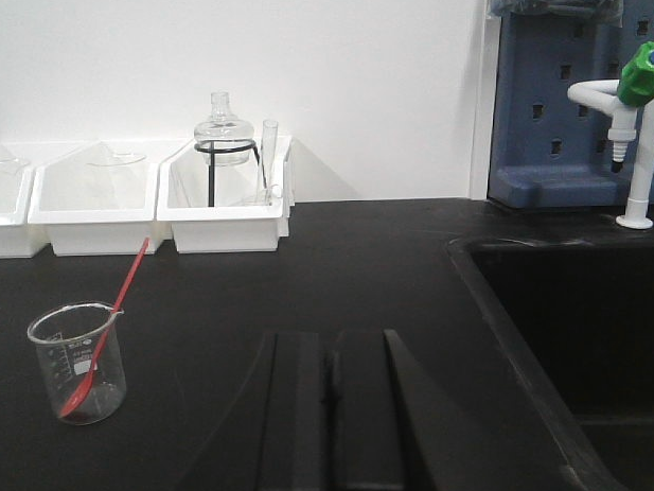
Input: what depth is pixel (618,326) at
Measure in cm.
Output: 69.2 cm
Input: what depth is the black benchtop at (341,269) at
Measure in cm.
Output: 62.0 cm
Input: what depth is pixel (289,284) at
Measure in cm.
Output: 58.8 cm
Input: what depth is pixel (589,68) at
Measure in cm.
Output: 77.2 cm
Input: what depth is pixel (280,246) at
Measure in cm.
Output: 69.7 cm
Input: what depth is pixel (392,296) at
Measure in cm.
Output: 55.3 cm
